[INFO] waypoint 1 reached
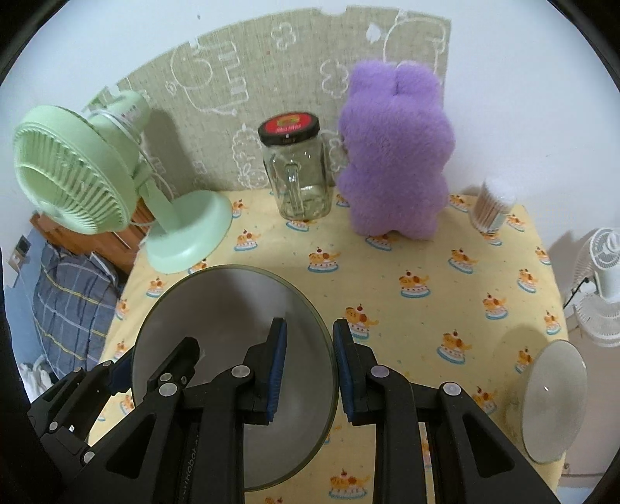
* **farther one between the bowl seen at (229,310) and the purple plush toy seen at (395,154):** The purple plush toy
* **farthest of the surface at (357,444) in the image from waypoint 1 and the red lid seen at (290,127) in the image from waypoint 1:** The red lid seen at (290,127) in the image from waypoint 1
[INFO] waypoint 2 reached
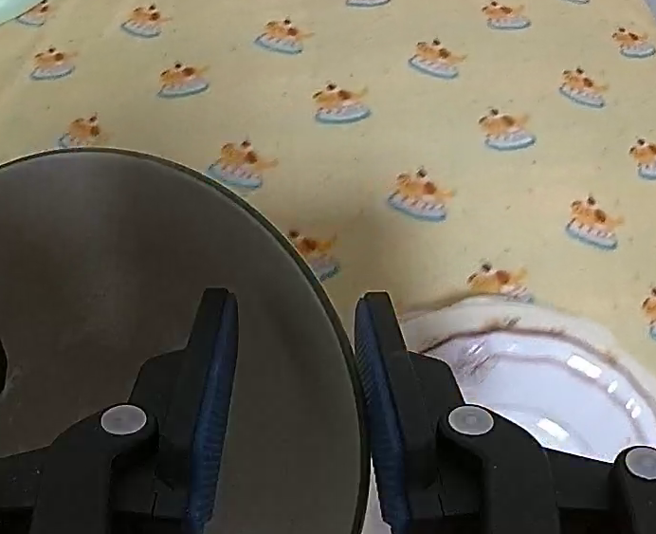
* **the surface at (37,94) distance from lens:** 38.7 centimetres
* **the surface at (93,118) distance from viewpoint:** 37.7 centimetres
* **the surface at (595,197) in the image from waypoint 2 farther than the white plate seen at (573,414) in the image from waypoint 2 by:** 8.8 centimetres
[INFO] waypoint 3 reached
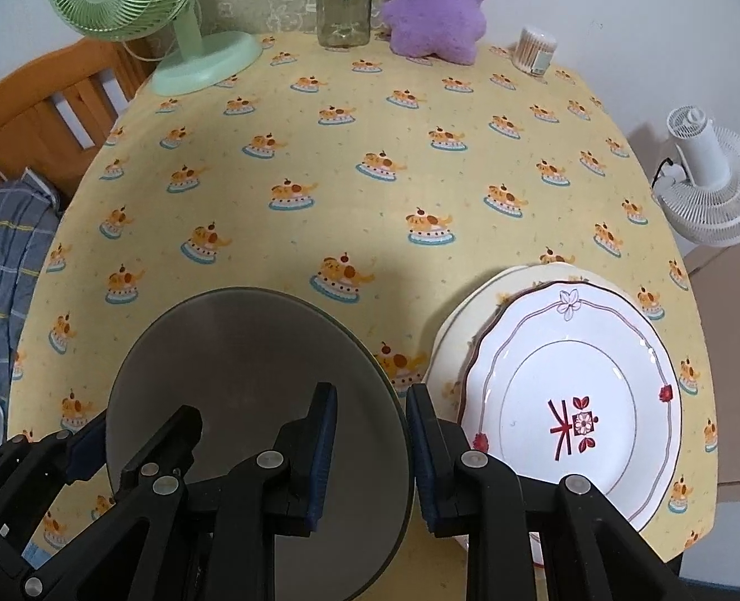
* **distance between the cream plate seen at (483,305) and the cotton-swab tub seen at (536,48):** 42.9 centimetres
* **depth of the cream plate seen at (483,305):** 19.3 centimetres
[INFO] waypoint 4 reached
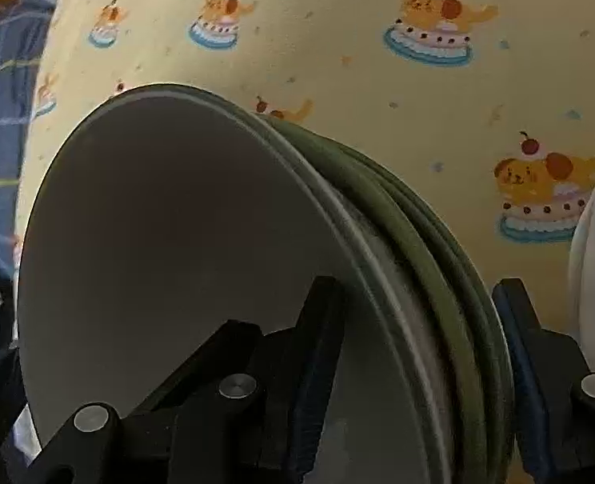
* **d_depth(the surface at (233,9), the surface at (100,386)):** 8.8 centimetres
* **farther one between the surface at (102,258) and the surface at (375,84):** The surface at (375,84)
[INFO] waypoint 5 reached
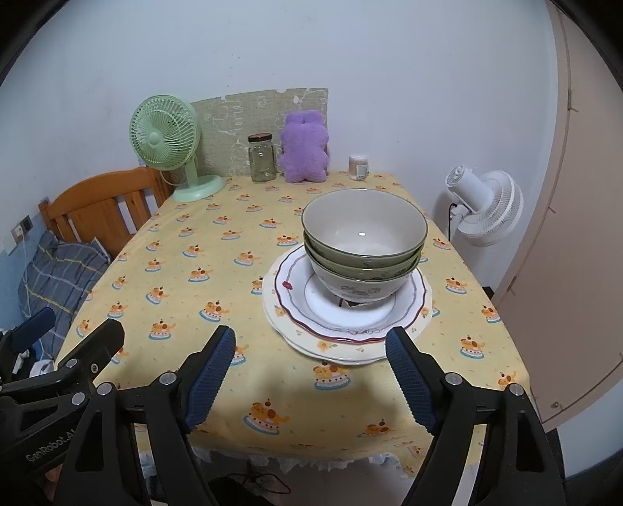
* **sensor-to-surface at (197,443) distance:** 17.5 centimetres
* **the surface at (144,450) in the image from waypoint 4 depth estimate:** 7.5 centimetres
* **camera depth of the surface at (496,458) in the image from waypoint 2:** 7.6 centimetres
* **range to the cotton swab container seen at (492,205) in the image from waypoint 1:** 24.0 centimetres
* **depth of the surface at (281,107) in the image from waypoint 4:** 20.0 centimetres
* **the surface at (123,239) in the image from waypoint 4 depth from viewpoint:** 12.7 centimetres
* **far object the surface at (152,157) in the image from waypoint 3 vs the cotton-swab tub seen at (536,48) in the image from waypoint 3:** The cotton-swab tub seen at (536,48) in the image from waypoint 3
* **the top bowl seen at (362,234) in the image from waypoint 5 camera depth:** 26.8 centimetres
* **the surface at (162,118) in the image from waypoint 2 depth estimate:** 37.7 centimetres
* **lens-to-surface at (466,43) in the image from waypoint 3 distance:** 34.1 centimetres
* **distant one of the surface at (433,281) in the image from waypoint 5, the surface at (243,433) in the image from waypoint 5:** The surface at (433,281) in the image from waypoint 5
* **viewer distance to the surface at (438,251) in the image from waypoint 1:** 27.6 centimetres
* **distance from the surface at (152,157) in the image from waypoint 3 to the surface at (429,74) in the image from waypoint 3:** 33.5 centimetres
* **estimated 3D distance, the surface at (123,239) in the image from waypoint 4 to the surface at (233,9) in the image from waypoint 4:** 14.7 centimetres
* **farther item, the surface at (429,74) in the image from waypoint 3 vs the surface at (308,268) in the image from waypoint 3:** The surface at (429,74) in the image from waypoint 3
